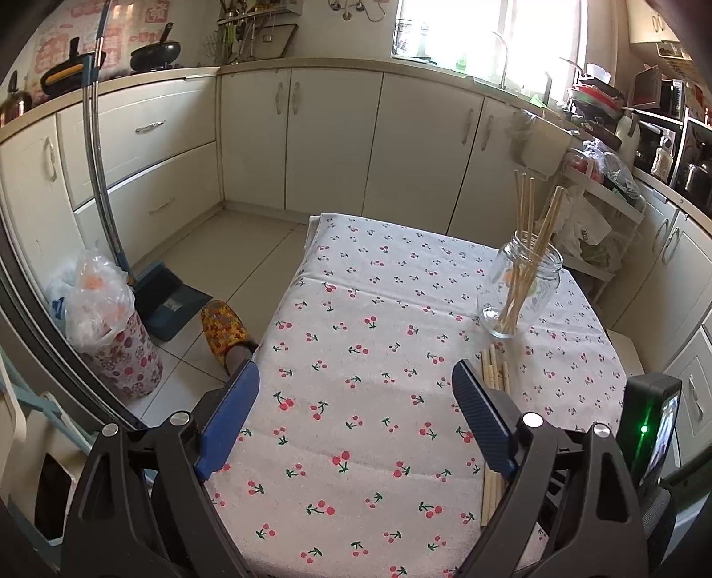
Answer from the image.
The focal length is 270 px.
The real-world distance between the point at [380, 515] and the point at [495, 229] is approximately 1117 mm.
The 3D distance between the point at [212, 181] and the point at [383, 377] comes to 1301 mm.
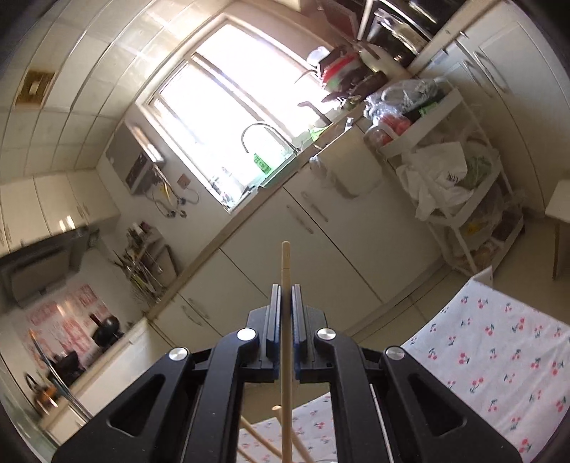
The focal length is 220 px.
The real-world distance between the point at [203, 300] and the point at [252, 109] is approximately 1265 mm.
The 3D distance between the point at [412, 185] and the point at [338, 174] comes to 241 mm.
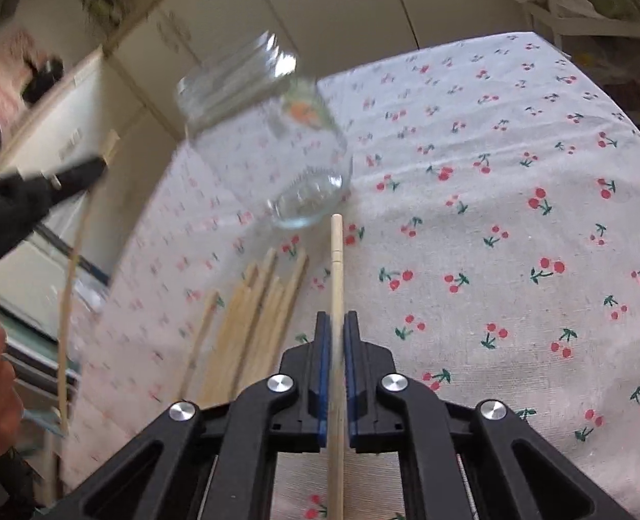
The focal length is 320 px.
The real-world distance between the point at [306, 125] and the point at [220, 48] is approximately 1033 mm.
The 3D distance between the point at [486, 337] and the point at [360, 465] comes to 80 mm.
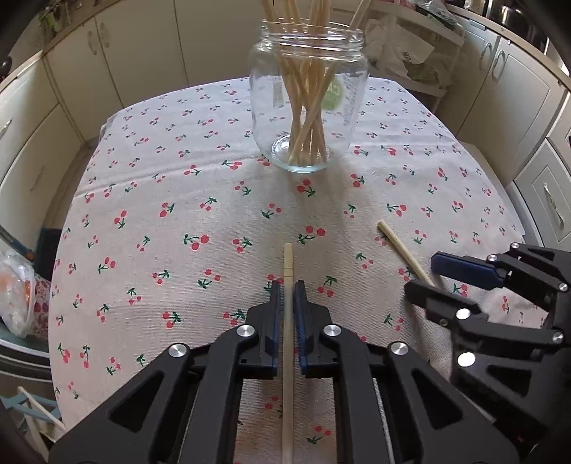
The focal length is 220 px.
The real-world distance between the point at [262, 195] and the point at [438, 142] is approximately 242 mm.
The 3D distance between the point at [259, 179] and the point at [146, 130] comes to 179 mm.
